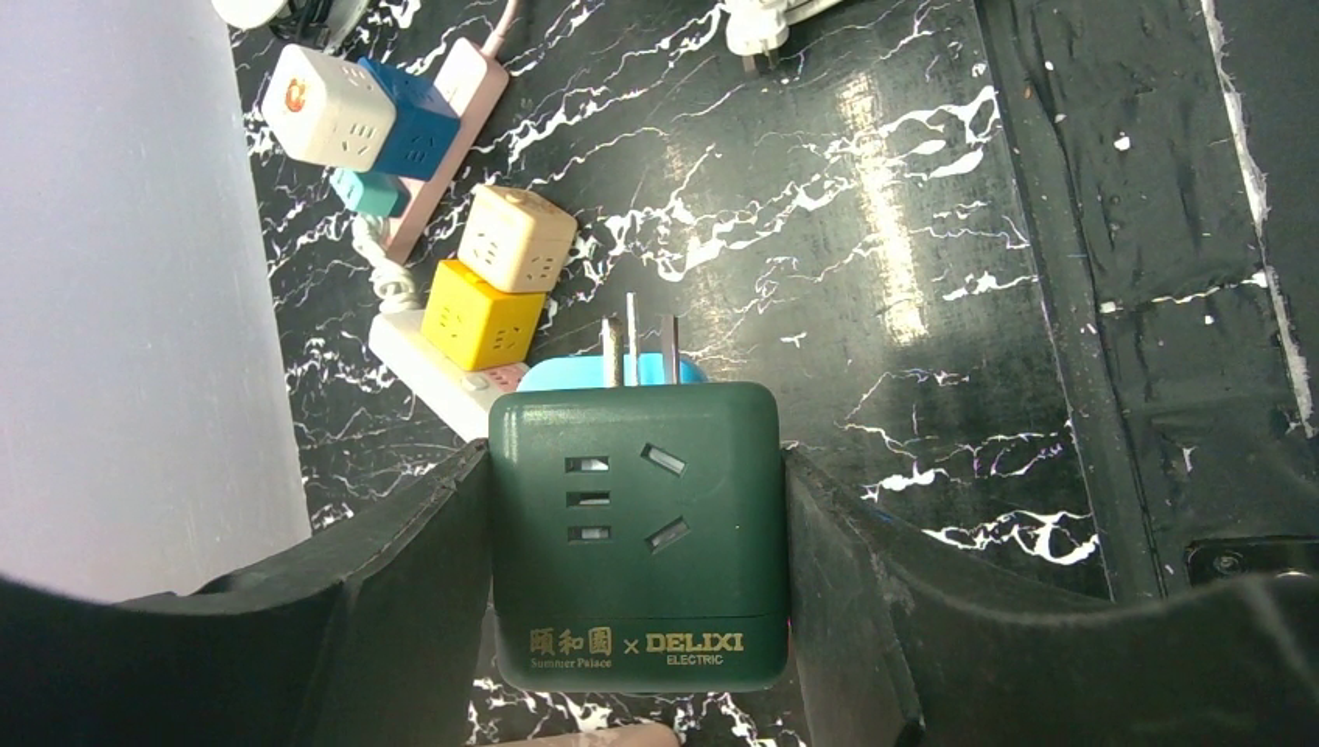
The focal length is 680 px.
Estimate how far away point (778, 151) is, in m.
0.405
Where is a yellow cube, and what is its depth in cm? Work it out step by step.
Location: (478, 322)
Endpoints: (428, 302), (529, 341)
Apparent size = sqrt((529 - 428)^2 + (341 - 302)^2) = 108 px
Physical size: about 7.8 cm
Distance from the camera = focal length * physical size / apparent size = 680 * 7.8 / 108 = 49.1 cm
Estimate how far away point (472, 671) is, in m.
0.124
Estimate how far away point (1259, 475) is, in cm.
29.4
